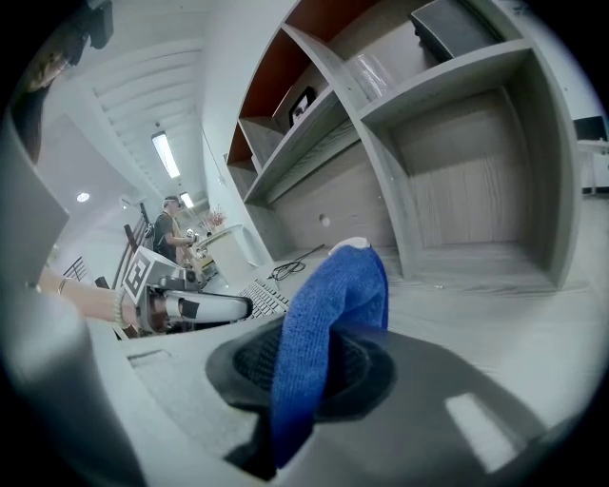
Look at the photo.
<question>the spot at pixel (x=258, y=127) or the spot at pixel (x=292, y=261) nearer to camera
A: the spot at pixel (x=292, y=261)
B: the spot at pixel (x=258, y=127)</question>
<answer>B</answer>
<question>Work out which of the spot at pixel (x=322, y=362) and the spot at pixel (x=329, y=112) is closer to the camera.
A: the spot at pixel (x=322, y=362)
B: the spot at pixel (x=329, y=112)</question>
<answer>A</answer>
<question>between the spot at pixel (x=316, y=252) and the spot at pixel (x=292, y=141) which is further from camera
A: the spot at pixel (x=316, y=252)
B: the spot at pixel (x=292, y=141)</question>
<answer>A</answer>
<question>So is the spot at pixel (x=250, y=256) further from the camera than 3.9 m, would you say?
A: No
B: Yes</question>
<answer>A</answer>
